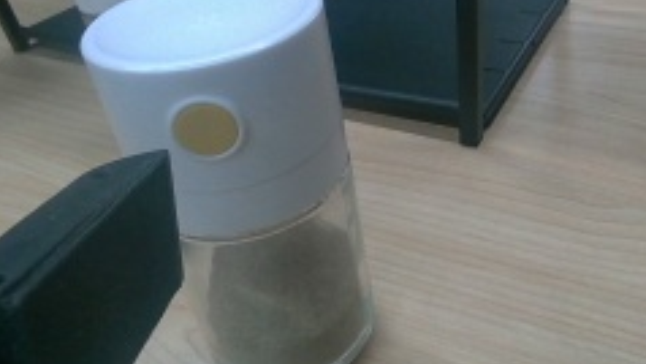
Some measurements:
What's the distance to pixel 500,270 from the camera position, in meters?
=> 0.240 m
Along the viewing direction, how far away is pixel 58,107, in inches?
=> 17.2 in
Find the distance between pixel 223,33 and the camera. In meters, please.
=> 0.152 m
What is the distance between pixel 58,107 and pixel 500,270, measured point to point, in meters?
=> 0.337 m
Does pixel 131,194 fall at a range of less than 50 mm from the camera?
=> no
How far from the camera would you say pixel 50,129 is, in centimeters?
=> 41.3 cm
